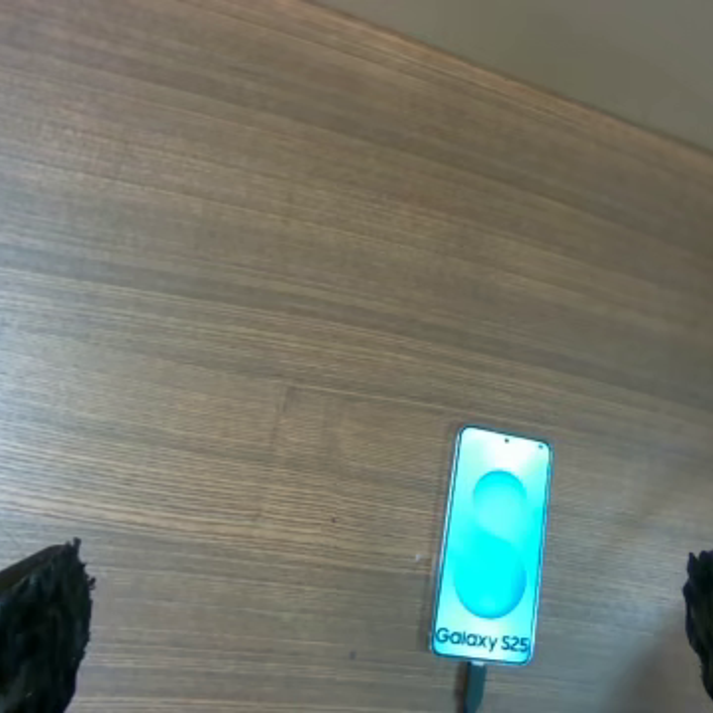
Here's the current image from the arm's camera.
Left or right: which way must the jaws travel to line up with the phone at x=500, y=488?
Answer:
Right
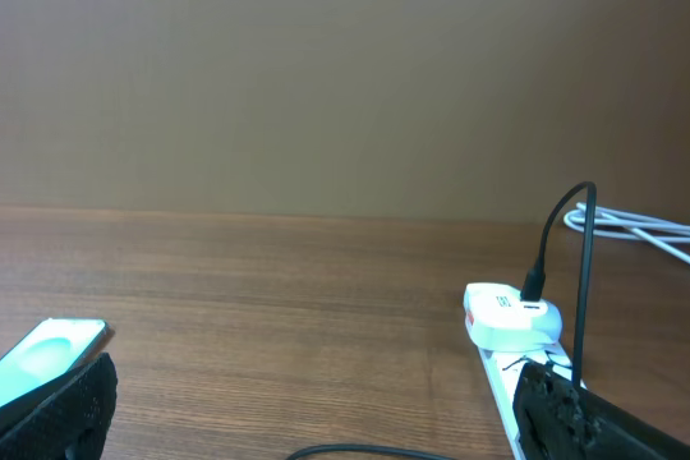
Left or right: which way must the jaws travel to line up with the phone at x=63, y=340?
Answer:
Left
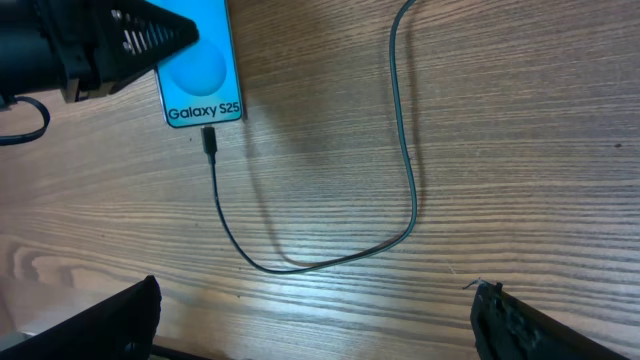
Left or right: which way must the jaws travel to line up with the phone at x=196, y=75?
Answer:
Left
